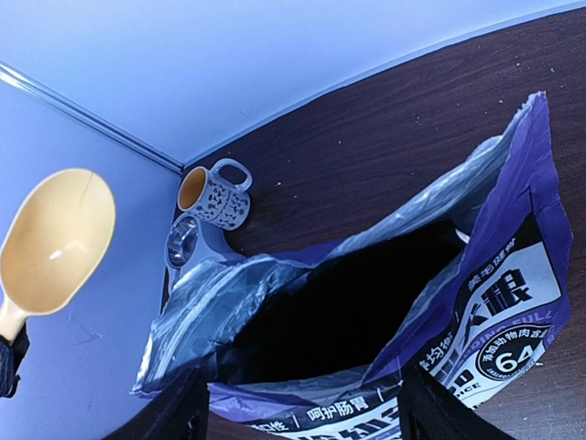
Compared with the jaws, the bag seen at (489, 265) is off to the right.
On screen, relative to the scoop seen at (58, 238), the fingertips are lower.
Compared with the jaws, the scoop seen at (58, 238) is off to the left.
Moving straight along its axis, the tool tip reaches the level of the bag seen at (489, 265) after 4.3 centimeters.
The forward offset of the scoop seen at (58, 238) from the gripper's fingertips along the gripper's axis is 6.6 centimeters.
